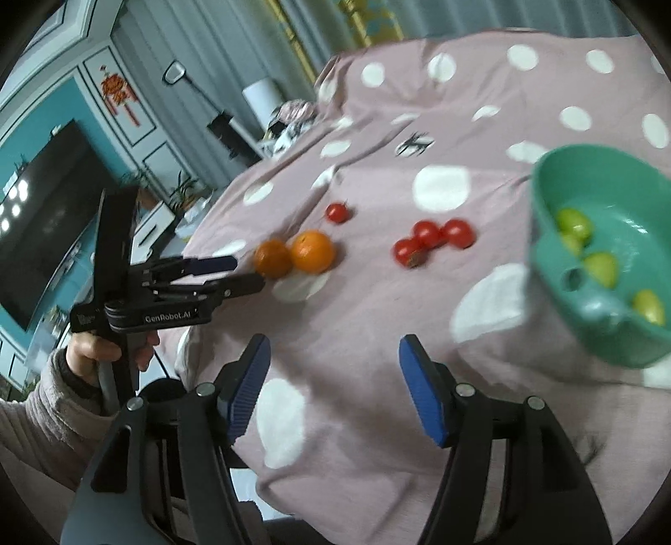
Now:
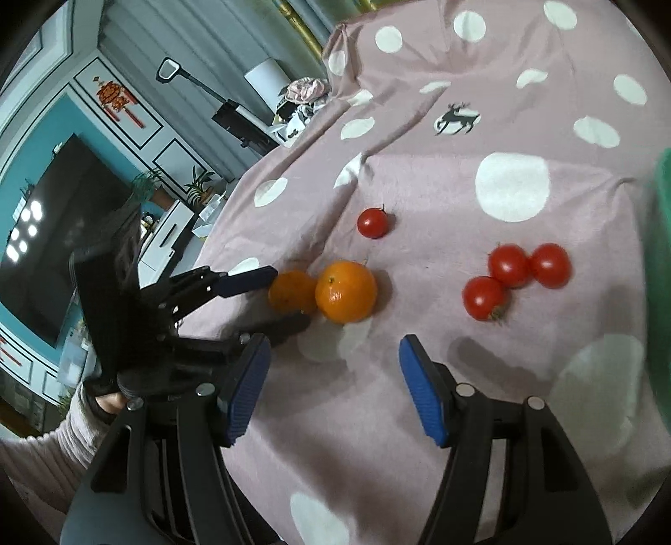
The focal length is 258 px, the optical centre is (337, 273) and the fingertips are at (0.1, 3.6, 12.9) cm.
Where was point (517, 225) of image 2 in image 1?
[441, 214]
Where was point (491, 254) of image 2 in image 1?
[414, 225]
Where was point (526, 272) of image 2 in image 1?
[439, 236]
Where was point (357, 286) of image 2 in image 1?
[321, 246]
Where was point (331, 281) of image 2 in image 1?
[303, 240]
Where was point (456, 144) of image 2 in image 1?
[408, 162]
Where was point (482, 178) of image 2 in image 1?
[419, 182]
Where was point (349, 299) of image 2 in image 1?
[314, 254]
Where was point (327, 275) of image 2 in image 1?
[300, 237]
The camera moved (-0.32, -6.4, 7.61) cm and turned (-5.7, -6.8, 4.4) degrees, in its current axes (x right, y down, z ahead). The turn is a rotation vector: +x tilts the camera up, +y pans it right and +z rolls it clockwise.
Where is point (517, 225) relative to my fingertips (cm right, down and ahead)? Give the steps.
Same point in image 1: (441, 214)
Lens distortion: significant, but it mostly cancels in the depth
With the camera's turn undone = (441, 214) rotated by (5.7, 6.8, -4.4) degrees = (476, 172)
Parallax in y = 172 - 225 = -53 px
Pixels from centre = 172 - 273 = -101 px
Depth = (focal length * move down - pixels from centre * move ahead) / parallax = (258 * (-6.4) - (-101) * 7.61) / (-53) = (-1651.2 - (-768.61)) / (-53) = -882.59 / (-53) = 16.7 cm
Right of the camera: about 14.4 cm
Down from the camera: about -3.8 cm
Offset = (right, down, depth) - fingertips = (14.4, -3.8, 16.7) - (0.1, 3.6, 12.9) = (14.3, -7.4, 3.8) cm
Between the fingers? no
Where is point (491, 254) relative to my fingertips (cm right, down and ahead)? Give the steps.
Same point in image 1: (414, 225)
Lens distortion: significant, but it mostly cancels in the depth
With the camera's turn undone = (414, 225) rotated by (5.7, 6.8, -4.4) degrees = (446, 188)
Parallax in y = 188 - 254 = -66 px
Pixels from centre = 188 - 273 = -85 px
Depth = (focal length * move down - pixels from centre * move ahead) / parallax = (258 * (-6.4) - (-85) * 7.61) / (-66) = (-1651.2 - (-646.85)) / (-66) = -1004.35 / (-66) = 15.2 cm
Right of the camera: about 10.4 cm
Down from the camera: about -1.3 cm
Offset = (right, down, depth) - fingertips = (10.4, -1.3, 15.2) - (0.1, 3.6, 12.9) = (10.3, -4.9, 2.3) cm
Between the fingers? no
